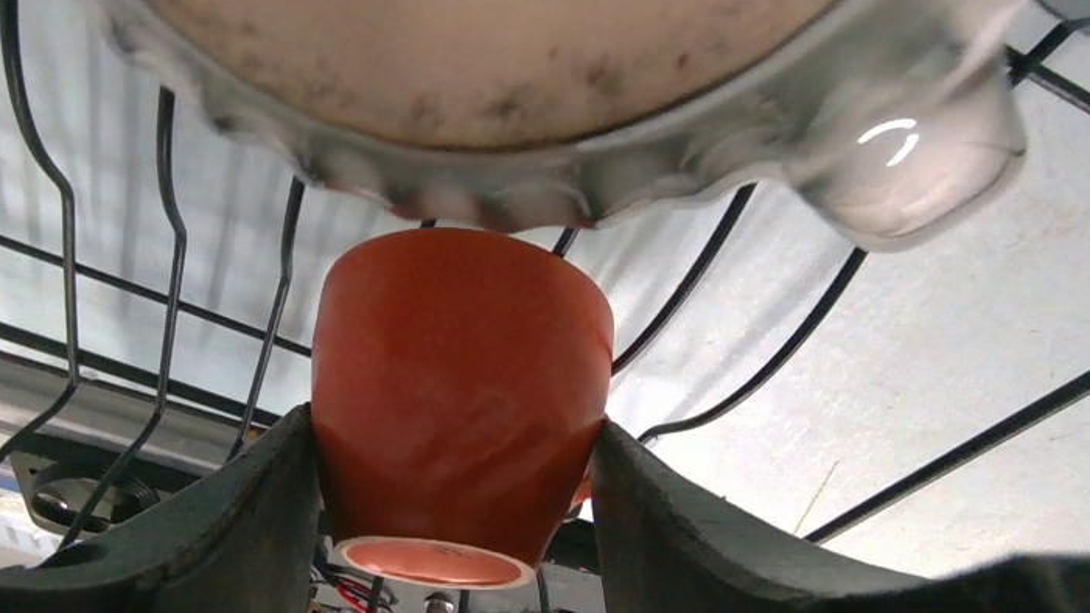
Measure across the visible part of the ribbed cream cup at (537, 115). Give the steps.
True size ~ 7.3 cm
Edge pixels: (204, 115), (1020, 115)
Size in pixels = 1020 - 204 = 816 px
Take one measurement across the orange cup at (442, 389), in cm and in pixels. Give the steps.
True size ~ 5.7 cm
Edge pixels: (312, 372), (604, 410)
Size in pixels = sqrt((604 - 312)**2 + (410 - 372)**2) = 294 px
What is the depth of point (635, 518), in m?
0.104
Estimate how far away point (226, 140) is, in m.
0.163
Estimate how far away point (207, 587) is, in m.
0.069
